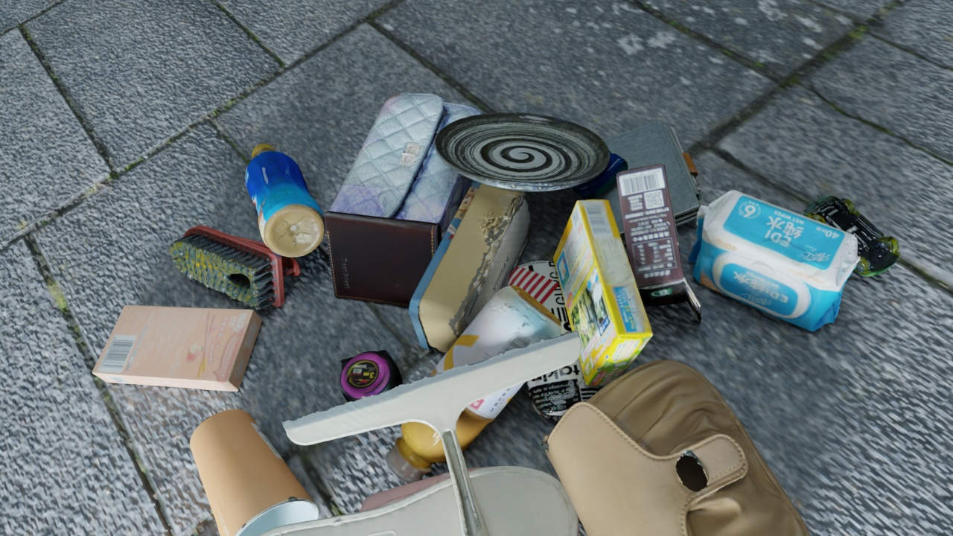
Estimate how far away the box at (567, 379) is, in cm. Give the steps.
Edge pixels: (519, 265), (568, 408)
Actual size across the line of sight ≈ 14.0 cm
Size in pixels = √((568 − 519)² + (408 − 265)²) = 151 px
Focal length ≈ 680 px
Distance = focal length × actual size / size in pixels = 680 × 14.0 / 151 = 63.0 cm
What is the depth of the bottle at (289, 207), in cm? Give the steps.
Edge pixels: (264, 143), (298, 257)
Actual size across the line of sight ≈ 13.3 cm
Size in pixels = √((298 − 264)² + (257 − 143)²) = 119 px
Distance = focal length × actual size / size in pixels = 680 × 13.3 / 119 = 76.0 cm
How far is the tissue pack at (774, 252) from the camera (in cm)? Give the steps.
Edge pixels: (698, 213), (852, 273)
Actual size across the line of sight ≈ 14.8 cm
Size in pixels = √((852 − 698)² + (273 − 213)²) = 165 px
Distance = focal length × actual size / size in pixels = 680 × 14.8 / 165 = 61.0 cm
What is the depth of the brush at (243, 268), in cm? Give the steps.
Edge pixels: (171, 243), (285, 298)
Actual size across the line of sight ≈ 13.9 cm
Size in pixels = √((285 − 171)² + (298 − 243)²) = 127 px
Distance = focal length × actual size / size in pixels = 680 × 13.9 / 127 = 74.4 cm
